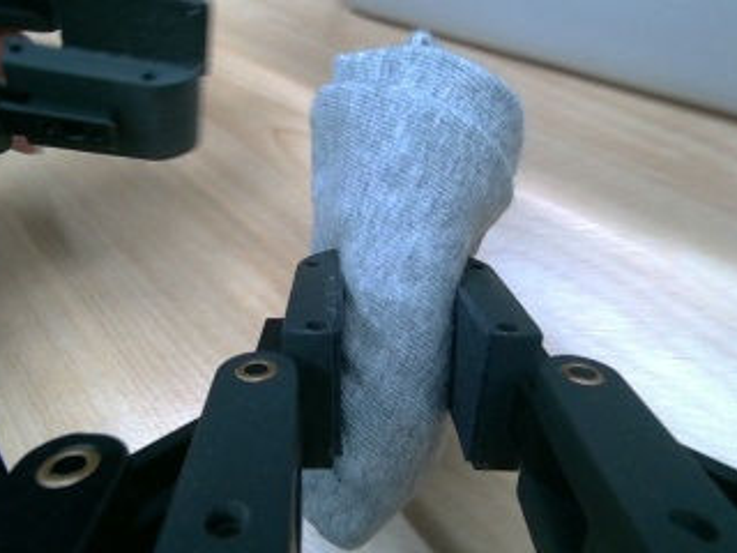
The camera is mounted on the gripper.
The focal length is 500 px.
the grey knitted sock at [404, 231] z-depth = 82 mm
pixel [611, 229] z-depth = 137 mm
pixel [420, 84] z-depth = 81 mm
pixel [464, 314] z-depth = 83 mm
